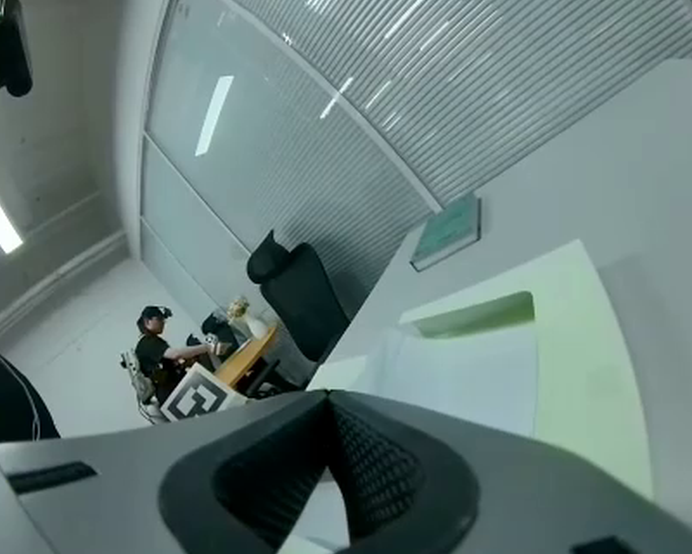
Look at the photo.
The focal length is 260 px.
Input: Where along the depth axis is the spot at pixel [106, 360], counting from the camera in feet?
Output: About 8.4 ft from the camera.
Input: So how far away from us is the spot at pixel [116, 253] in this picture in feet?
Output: Approximately 9.9 ft.
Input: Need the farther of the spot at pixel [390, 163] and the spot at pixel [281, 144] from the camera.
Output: Farther: the spot at pixel [281, 144]
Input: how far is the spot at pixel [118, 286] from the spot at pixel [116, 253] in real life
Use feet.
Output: It comes to 1.6 ft.
